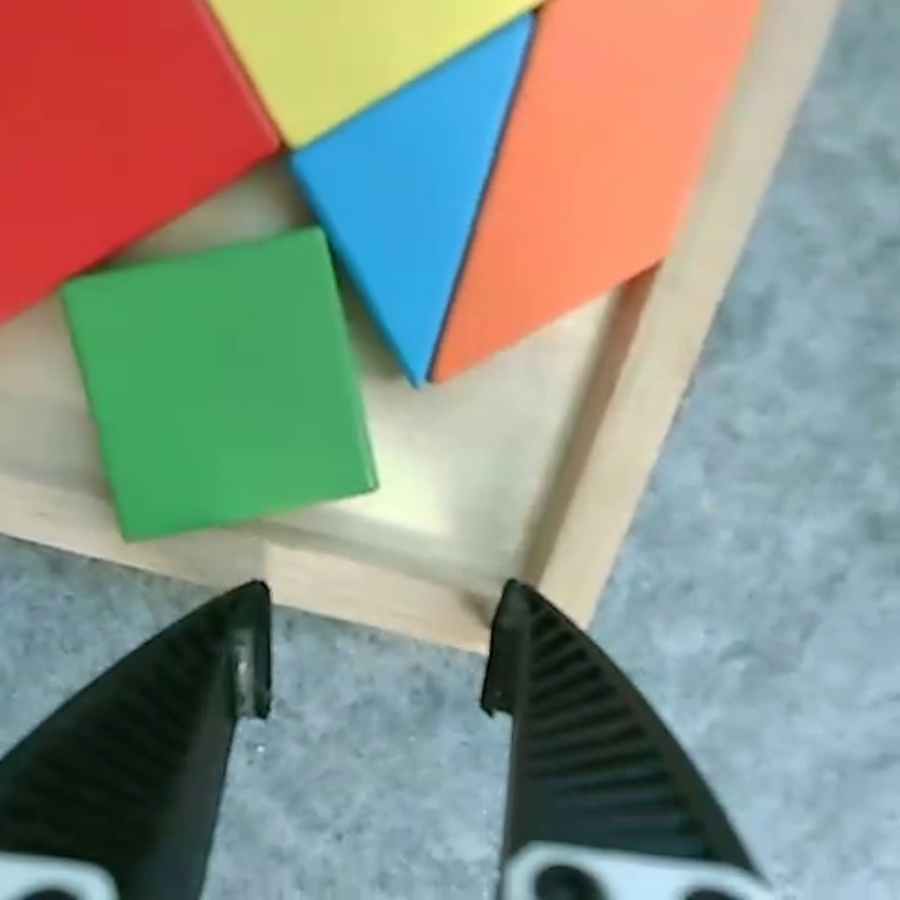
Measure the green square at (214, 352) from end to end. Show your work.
Real span ~ 3.6 cm
Edges: (193, 255), (250, 518)
Span in the image = sqrt((250 - 193)**2 + (518 - 255)**2) = 269 px
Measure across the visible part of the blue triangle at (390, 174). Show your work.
Real span ~ 2.3 cm
Edges: (303, 148), (479, 201)
Span in the image = sqrt((479 - 303)**2 + (201 - 148)**2) = 184 px
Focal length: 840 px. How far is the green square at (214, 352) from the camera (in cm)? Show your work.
Depth = focal length * real span / span in the image = 840 * 3.6 / 269 = 11.2 cm
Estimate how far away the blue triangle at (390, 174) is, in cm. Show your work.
Depth = focal length * real span / span in the image = 840 * 2.3 / 184 = 10.5 cm
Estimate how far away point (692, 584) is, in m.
0.133
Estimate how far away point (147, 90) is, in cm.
10.3
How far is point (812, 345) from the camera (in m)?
0.122
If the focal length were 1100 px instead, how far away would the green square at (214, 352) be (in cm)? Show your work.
Depth = focal length * real span / span in the image = 1100 * 3.6 / 269 = 14.7 cm
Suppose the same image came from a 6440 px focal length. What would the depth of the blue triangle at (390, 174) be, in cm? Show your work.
Depth = focal length * real span / span in the image = 6440 * 2.3 / 184 = 80.5 cm
